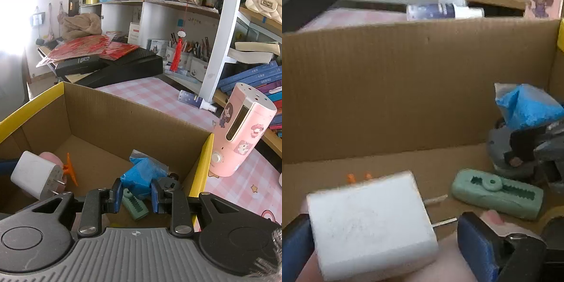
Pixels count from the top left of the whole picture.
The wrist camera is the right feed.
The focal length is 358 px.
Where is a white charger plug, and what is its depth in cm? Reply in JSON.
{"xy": [373, 230], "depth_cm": 13.3}
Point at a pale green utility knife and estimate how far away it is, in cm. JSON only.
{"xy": [499, 194], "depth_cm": 24.3}
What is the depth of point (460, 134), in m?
0.295
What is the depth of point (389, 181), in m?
0.147
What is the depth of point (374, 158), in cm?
29.9
